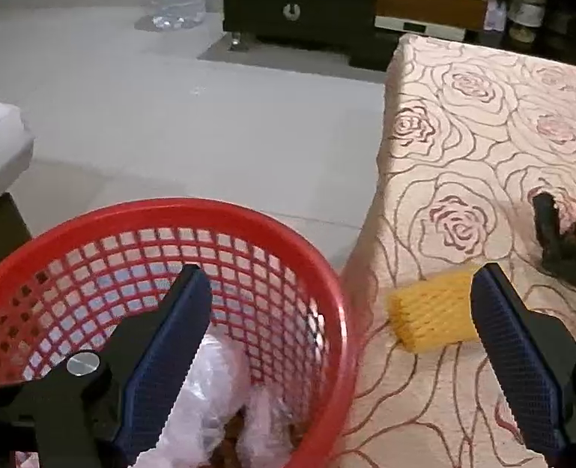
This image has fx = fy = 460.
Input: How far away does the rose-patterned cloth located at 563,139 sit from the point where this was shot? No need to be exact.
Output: about 43 cm
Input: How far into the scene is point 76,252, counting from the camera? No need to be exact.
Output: about 27 cm
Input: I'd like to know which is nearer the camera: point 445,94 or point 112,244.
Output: point 112,244
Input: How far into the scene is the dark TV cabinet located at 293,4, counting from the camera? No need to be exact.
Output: about 133 cm
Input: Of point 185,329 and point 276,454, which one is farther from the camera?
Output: point 276,454
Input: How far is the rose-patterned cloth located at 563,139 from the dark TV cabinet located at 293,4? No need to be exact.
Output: about 113 cm
